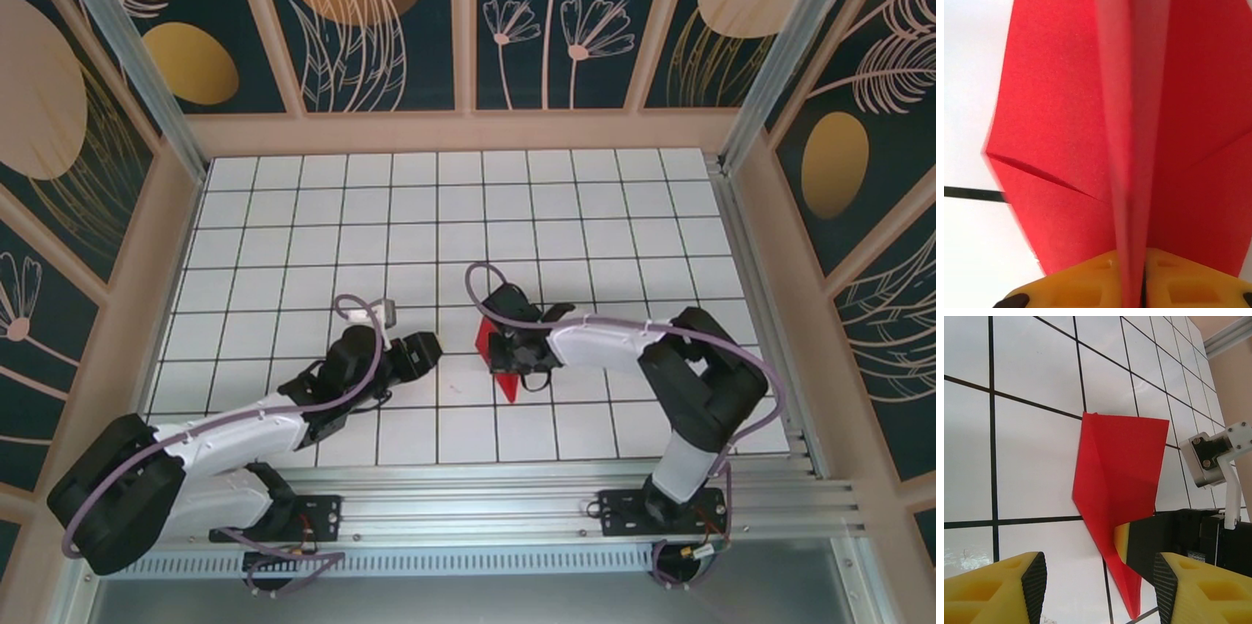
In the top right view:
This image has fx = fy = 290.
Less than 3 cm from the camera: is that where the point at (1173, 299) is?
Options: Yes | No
No
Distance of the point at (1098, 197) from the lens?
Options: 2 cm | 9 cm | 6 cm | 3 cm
9 cm
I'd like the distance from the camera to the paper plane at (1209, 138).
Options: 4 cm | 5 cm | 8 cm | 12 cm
8 cm
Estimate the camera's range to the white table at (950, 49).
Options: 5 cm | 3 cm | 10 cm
10 cm
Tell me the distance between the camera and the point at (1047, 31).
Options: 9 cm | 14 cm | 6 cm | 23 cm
9 cm
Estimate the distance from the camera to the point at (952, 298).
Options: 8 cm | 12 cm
12 cm
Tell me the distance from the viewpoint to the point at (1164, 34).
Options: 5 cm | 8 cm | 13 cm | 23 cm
8 cm
